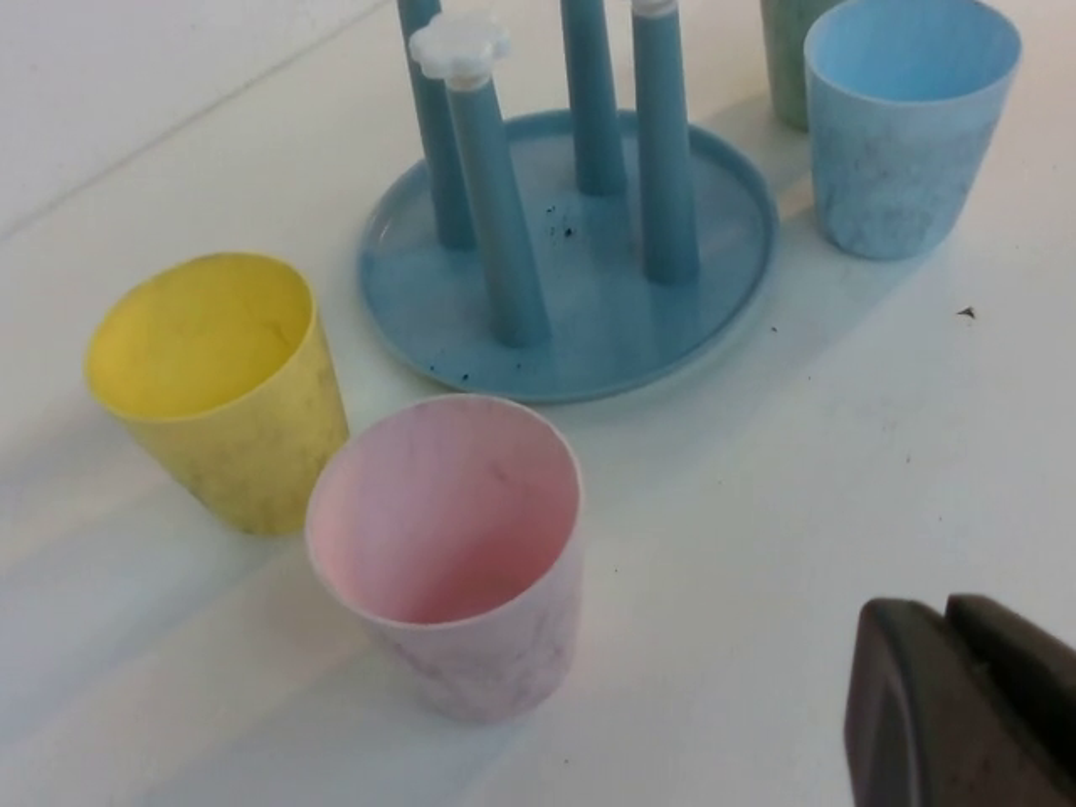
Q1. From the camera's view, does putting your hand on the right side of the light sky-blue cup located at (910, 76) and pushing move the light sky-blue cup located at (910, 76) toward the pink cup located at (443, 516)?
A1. Yes

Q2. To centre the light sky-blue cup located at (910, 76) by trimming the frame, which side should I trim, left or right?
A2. Left

